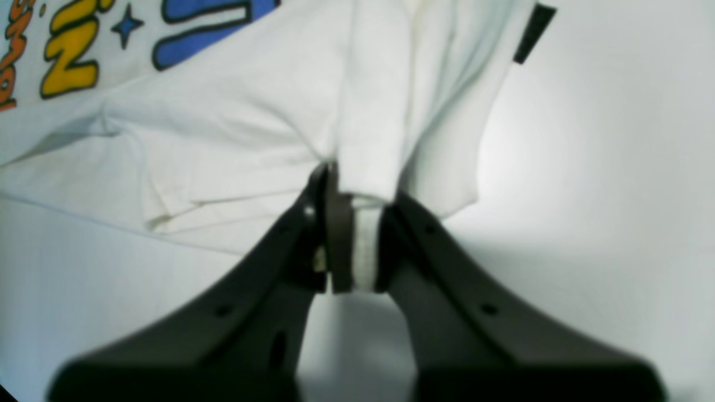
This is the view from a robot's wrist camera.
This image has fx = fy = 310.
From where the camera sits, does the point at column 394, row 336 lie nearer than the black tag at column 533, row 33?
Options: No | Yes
No
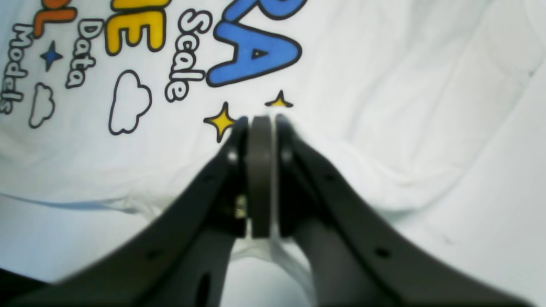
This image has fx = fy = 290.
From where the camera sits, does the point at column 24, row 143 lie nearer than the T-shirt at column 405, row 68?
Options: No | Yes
No
